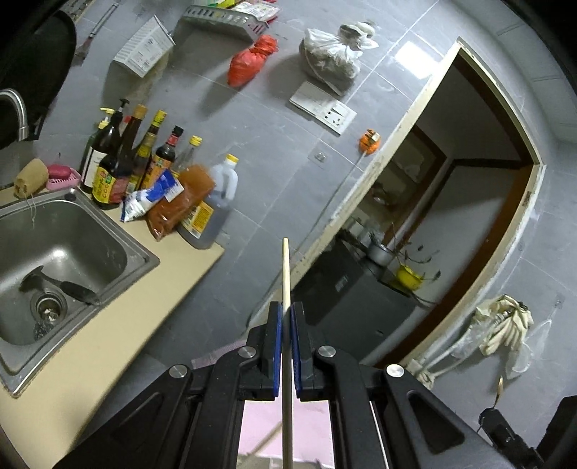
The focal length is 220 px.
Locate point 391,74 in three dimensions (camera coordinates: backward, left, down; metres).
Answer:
(-0.448, -0.317, -0.529)

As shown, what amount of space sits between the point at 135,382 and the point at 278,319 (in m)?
1.069

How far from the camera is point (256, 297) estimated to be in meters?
0.717

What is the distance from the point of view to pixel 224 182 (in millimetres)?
522

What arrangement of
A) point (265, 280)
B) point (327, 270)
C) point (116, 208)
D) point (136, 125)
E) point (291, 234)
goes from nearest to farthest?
1. point (136, 125)
2. point (116, 208)
3. point (291, 234)
4. point (265, 280)
5. point (327, 270)

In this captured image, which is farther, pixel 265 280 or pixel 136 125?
pixel 265 280

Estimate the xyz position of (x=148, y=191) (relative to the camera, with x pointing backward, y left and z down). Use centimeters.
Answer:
(-47.6, 34.8, -15.3)

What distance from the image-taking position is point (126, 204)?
0.447 metres

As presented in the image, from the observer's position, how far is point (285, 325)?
11.4 cm

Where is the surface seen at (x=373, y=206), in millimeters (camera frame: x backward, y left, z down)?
(-1893, -806, -406)

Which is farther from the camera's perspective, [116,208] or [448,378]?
[448,378]

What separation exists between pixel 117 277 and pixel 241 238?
385mm

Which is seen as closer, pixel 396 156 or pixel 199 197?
pixel 199 197

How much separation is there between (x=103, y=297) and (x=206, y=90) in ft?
1.971

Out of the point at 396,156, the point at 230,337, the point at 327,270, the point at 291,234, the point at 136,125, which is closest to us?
the point at 136,125

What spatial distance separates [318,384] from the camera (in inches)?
2.69

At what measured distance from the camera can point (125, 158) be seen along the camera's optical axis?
39.3 cm

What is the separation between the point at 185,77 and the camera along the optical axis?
0.480 meters

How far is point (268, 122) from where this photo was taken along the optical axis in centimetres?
53.1

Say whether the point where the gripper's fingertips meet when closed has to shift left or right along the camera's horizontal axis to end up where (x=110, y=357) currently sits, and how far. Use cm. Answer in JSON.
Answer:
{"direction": "left", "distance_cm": 23.3}

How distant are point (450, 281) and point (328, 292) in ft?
2.469

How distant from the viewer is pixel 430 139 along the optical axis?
1.516m

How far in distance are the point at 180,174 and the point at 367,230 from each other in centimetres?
167.9

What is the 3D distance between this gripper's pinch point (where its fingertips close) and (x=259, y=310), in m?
0.634

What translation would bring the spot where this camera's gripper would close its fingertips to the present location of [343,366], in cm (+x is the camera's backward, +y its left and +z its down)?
(6.1, -2.1, 0.6)

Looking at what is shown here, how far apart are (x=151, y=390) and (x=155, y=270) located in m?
0.406

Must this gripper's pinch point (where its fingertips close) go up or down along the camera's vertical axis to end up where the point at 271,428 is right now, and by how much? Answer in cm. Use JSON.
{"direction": "down", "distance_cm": 23.5}
